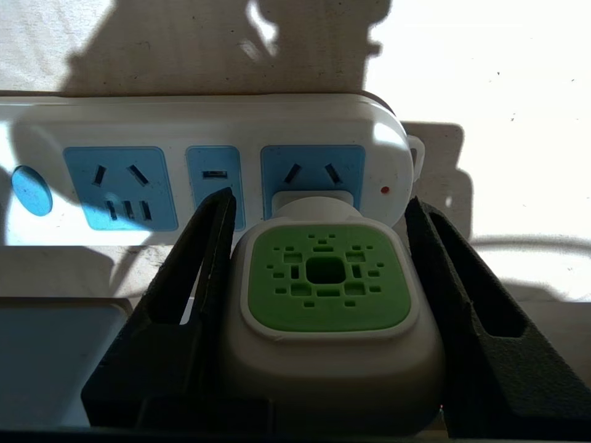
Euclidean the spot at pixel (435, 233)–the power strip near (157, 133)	4.0in
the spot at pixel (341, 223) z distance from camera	4.0in
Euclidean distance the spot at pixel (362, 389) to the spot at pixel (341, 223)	1.7in
